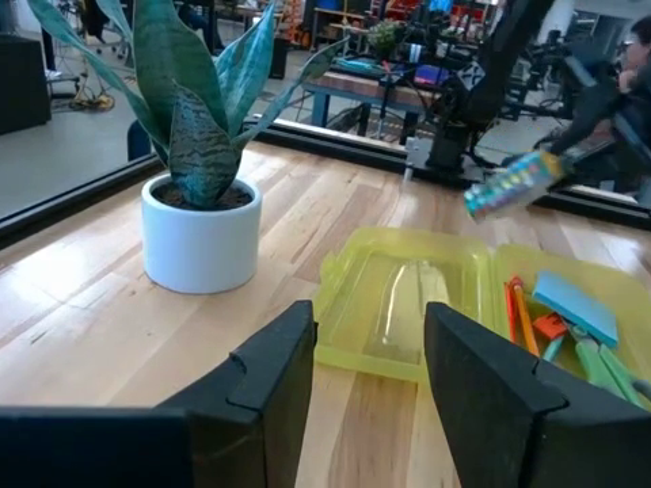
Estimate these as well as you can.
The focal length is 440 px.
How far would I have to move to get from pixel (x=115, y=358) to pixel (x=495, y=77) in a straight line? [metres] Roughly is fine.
0.56
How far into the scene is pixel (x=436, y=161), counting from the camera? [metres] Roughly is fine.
0.70
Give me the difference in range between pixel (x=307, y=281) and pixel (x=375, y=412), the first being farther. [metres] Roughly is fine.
0.12
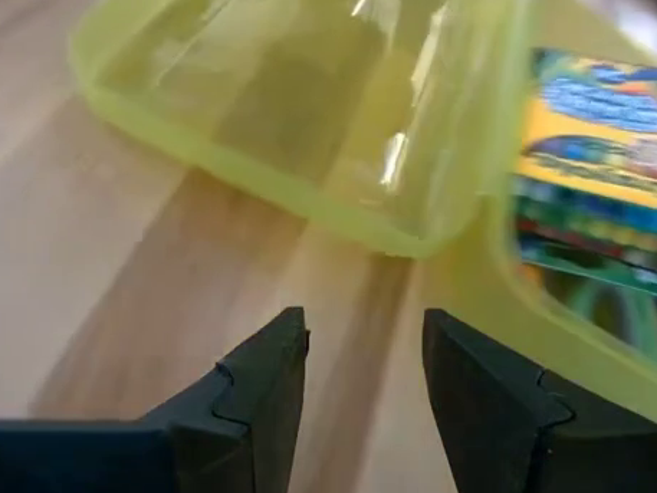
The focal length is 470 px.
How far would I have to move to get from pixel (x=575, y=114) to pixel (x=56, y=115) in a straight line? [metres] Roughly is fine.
0.19
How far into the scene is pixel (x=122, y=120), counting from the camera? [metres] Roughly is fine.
0.15
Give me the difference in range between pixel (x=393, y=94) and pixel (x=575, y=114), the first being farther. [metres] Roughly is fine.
0.03
